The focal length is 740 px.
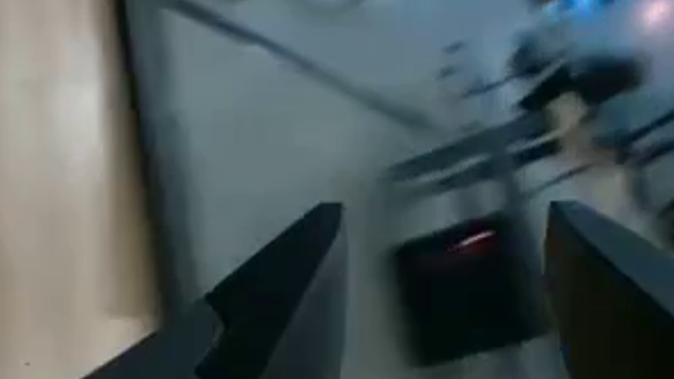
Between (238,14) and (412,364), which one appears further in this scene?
(412,364)

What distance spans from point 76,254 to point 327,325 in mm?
455

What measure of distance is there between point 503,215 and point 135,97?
237.7 cm

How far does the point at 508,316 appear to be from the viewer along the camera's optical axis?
9.055 ft

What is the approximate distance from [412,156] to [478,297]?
0.982m

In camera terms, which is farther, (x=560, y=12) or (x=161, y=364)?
(x=560, y=12)

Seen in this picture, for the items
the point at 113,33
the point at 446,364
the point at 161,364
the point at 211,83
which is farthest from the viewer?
the point at 446,364

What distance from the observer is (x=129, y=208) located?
561mm

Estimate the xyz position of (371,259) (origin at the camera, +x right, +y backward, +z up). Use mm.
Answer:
(135, -2872, -259)

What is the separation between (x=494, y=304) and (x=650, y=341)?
2.794m

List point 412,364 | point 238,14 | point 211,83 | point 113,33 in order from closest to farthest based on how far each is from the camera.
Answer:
point 113,33
point 211,83
point 238,14
point 412,364

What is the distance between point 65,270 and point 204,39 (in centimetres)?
190.9

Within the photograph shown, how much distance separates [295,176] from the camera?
2.550 metres

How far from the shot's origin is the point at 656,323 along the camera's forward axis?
0.244 feet

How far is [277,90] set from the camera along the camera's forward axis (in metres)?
2.639

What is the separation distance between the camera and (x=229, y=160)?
2.233m

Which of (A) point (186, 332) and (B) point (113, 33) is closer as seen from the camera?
(A) point (186, 332)

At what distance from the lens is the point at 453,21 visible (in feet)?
13.397

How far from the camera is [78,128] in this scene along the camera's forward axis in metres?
0.540

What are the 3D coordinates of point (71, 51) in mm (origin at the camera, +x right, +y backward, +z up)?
(-195, -557, 103)

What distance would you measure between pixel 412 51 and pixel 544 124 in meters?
1.121

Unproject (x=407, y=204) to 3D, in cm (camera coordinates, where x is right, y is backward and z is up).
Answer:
(32.5, -338.0, -6.2)

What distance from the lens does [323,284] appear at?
0.084m
